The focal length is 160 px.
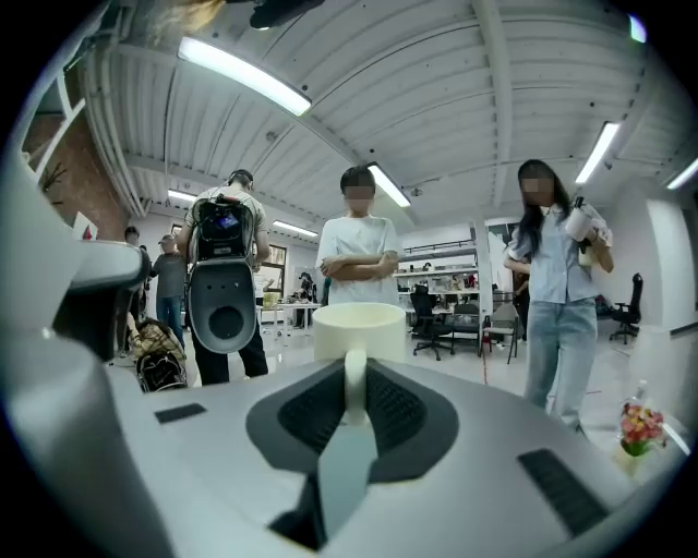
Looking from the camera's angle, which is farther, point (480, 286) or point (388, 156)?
point (480, 286)

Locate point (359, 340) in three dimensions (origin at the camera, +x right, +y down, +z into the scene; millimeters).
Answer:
(4, 41, 104)

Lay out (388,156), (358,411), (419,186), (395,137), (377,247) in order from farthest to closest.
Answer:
(419,186) → (388,156) → (395,137) → (377,247) → (358,411)

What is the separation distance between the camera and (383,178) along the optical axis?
6.647ft

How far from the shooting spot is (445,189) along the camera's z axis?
8.567 feet

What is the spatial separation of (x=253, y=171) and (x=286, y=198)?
94.2cm

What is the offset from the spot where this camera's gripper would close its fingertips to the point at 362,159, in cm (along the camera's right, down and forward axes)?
(14.0, -179.2, 199.8)

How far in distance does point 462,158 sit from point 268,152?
2799 millimetres

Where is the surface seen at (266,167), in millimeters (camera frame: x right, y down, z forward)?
(-1376, -1763, 2143)

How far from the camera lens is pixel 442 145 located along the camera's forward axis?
5.552 ft

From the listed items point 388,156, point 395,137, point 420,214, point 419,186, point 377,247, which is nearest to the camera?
point 377,247

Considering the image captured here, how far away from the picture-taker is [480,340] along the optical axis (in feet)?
7.082

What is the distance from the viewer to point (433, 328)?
2.403 meters

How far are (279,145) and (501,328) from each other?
399.6cm

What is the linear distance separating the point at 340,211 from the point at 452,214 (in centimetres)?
265.0

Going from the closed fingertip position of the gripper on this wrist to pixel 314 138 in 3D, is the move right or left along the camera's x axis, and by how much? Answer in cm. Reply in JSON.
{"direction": "left", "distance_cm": 49.6}

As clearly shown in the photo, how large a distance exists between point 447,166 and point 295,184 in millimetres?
2589

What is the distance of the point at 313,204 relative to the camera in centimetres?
338.0

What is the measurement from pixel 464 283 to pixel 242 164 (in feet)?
14.988

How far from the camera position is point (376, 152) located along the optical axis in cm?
195.6

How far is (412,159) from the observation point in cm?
203.6

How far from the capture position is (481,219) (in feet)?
9.630

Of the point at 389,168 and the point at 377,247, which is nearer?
the point at 377,247

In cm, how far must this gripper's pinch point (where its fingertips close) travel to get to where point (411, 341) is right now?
334.1

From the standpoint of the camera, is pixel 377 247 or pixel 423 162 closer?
pixel 377 247

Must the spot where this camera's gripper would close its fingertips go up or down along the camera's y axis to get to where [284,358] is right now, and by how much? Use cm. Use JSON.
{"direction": "down", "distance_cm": 118.7}

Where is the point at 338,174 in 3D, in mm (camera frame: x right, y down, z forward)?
(-247, -1720, 2469)
